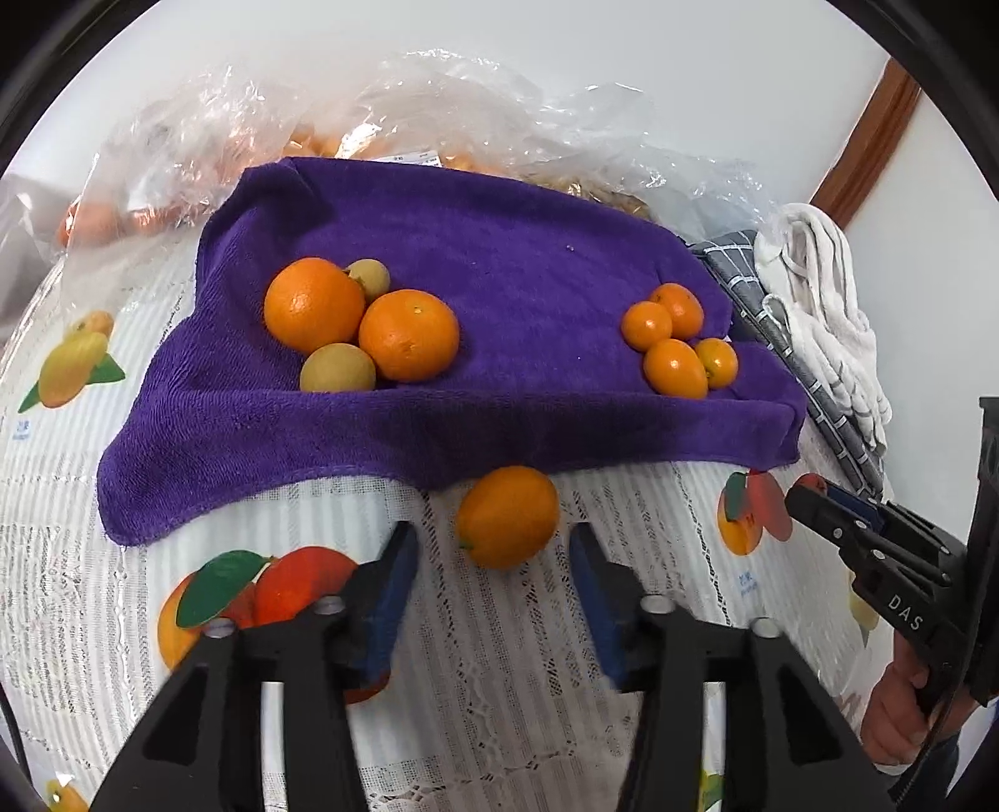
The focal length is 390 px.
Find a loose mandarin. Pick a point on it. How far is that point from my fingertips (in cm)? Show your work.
Where the fingertips would meet: at (493, 533), depth ≈ 13.1 cm
Loose mandarin: at (507, 516), depth ≈ 11.4 cm
Forward = object depth - fingertip depth = 11.4 - 13.1 = -1.7 cm
Right of the fingertips ≈ 0.4 cm
Down from the fingertips ≈ -1.0 cm
Straight-line distance = √(forward² + right² + down²) = √((-1.7)² + 0.4² + (-1.0)²) = 2.0 cm
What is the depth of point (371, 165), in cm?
20.5
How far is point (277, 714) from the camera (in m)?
0.079
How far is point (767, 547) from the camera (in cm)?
17.3
